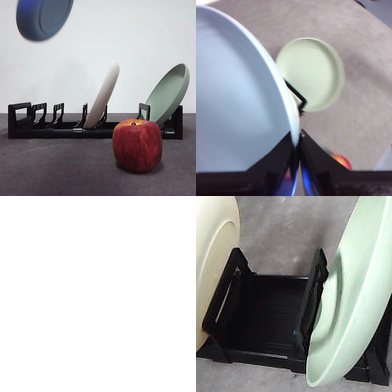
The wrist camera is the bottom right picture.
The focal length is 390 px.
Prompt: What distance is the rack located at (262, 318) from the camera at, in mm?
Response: 468 mm

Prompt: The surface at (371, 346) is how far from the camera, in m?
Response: 0.324 m

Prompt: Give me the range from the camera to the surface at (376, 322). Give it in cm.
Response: 26.7 cm

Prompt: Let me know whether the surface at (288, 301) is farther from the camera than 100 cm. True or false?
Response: false

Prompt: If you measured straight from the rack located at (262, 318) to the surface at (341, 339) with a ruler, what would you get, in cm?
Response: 21.7 cm

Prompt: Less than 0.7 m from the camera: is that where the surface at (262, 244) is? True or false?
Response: true

